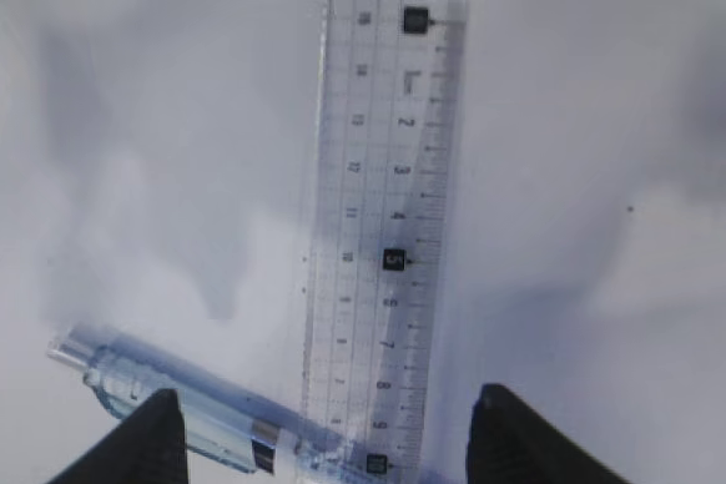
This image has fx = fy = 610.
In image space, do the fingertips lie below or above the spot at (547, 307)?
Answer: Below
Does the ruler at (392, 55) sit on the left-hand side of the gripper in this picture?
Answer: Nope
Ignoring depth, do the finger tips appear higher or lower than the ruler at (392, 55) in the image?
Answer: Lower
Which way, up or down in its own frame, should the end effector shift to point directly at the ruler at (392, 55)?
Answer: Up
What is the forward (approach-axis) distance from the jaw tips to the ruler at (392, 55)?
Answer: Around 3.7 centimetres
